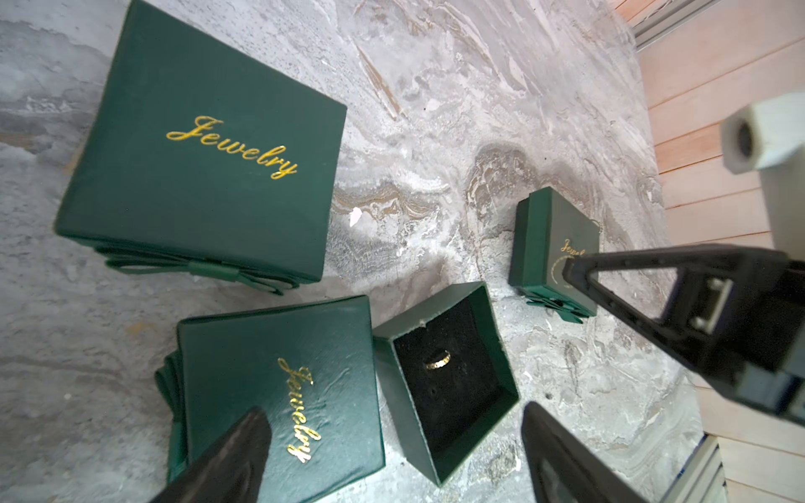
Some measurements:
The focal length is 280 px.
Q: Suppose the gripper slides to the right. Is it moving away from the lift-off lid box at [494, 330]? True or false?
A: false
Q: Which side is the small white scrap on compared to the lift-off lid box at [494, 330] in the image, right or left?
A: left
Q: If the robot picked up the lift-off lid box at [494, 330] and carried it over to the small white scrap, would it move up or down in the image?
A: up
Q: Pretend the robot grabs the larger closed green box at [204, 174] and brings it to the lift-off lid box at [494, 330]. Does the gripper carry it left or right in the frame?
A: right
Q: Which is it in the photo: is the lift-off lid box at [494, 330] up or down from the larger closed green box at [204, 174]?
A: down
